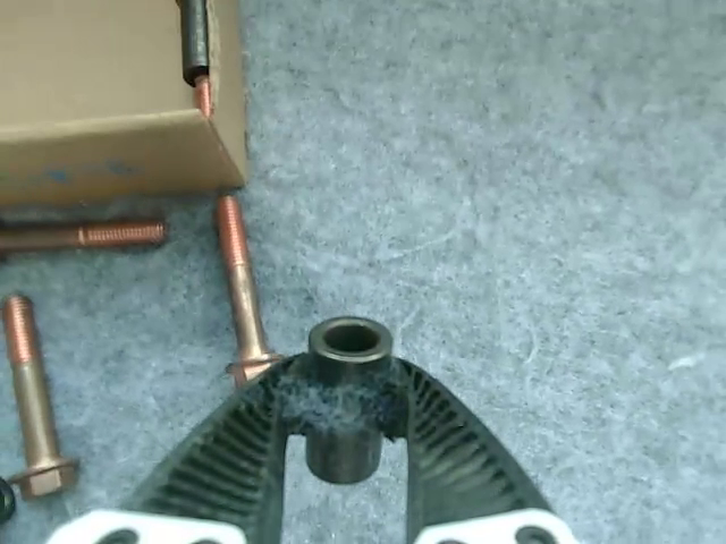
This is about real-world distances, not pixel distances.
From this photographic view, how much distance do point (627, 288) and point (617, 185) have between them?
1.65 inches

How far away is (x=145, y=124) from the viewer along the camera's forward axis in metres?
0.16

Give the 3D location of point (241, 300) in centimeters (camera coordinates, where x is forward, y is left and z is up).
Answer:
(18.8, 5.0, -1.0)

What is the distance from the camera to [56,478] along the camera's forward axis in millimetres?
173

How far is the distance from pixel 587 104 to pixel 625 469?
0.467ft

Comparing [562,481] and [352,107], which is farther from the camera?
[352,107]

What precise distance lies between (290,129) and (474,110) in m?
0.08

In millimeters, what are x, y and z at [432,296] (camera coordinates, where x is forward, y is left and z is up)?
(196, -22, -9)

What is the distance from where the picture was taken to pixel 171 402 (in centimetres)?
18.9

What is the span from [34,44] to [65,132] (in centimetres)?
10.4

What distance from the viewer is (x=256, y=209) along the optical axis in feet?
0.67

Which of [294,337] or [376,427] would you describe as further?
[294,337]

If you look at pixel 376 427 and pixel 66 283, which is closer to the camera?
pixel 376 427

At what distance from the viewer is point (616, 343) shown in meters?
0.19

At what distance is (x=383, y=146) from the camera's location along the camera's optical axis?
0.690 feet

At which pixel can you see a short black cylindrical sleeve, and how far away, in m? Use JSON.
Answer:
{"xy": [347, 340], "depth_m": 0.116}

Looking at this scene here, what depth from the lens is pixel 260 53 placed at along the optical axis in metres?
0.22

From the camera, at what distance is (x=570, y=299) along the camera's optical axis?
194 millimetres
